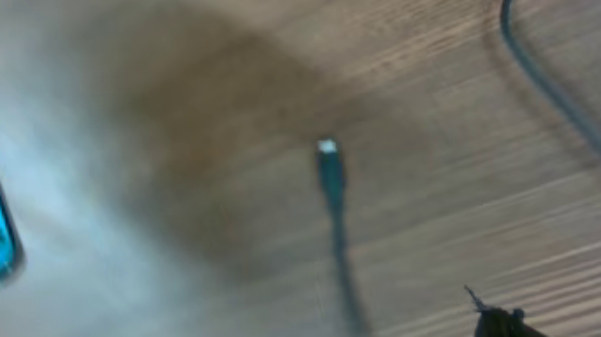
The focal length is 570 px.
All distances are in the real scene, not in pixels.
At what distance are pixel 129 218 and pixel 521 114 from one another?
0.777 feet

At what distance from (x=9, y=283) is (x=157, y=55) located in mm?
195

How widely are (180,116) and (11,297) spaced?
0.18 metres

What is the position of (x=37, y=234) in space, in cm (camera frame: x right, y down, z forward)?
(-18.3, 4.7, 37.6)

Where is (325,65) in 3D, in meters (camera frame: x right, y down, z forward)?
(0.014, -0.060, 0.336)

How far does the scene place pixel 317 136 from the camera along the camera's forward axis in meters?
0.34

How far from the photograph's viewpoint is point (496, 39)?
1.050 feet

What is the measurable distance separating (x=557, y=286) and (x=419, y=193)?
0.264 feet

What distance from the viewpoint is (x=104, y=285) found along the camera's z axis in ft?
1.21

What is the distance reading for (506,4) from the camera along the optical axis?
0.32 m

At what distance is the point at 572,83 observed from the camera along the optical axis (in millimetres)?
315

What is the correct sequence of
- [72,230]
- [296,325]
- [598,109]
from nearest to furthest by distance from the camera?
[598,109]
[296,325]
[72,230]

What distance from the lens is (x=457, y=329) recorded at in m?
0.33

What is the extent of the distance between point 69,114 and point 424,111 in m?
0.23

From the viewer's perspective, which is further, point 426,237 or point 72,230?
point 72,230

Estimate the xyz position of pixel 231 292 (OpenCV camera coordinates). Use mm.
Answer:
(-44, 75, 353)

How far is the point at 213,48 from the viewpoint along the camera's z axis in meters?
0.35

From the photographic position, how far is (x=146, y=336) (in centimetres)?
36.4

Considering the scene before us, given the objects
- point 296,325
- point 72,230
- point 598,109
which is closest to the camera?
point 598,109

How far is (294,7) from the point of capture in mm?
338

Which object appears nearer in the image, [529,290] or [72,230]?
[529,290]

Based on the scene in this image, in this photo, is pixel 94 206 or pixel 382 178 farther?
pixel 94 206

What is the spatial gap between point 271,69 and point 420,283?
14.7 centimetres
